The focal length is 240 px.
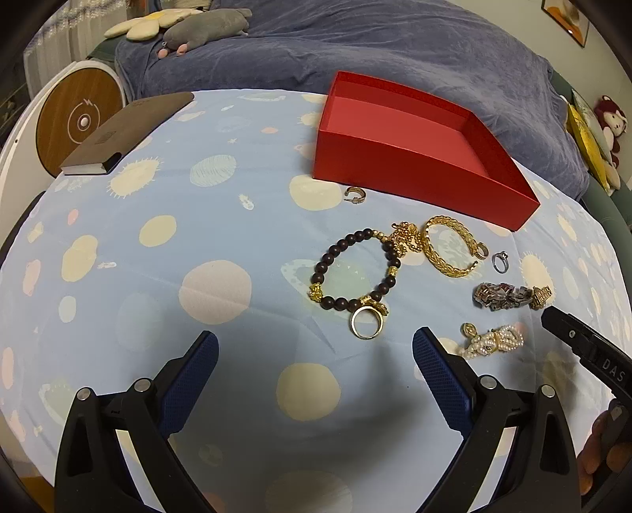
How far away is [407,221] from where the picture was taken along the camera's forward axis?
0.637 ft

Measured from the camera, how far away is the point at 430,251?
0.574 ft

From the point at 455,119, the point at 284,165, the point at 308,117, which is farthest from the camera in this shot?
the point at 455,119

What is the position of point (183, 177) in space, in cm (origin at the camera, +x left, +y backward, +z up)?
(12.7, -19.7, 8.3)

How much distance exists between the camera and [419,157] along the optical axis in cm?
17.0

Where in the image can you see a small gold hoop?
(354, 195)

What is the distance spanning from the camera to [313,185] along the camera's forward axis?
20.4cm

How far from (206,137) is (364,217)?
0.674 ft

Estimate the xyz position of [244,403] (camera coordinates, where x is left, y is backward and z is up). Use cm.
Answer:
(3.9, -11.2, -7.4)

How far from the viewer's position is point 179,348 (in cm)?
12.2

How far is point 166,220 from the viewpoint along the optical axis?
6.67 inches

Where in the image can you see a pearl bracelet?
[494,341]

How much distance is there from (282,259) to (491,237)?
205 mm

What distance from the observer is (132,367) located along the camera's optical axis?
109 mm

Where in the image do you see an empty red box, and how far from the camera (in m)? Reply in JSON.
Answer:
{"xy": [399, 130], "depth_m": 0.287}

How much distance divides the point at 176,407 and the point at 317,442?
7.7 cm

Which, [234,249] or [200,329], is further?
[234,249]

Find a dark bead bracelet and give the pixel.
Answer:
(356, 272)

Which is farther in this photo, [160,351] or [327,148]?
[327,148]

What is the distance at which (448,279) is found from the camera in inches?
6.63

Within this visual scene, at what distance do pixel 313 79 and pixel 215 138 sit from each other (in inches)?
23.55

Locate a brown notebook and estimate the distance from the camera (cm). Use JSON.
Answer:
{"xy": [126, 132], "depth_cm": 21.9}

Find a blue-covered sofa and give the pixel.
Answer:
(356, 51)
